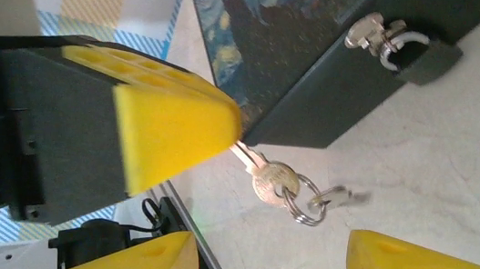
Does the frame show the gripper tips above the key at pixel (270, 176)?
no

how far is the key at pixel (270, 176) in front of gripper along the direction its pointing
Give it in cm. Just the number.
3.3

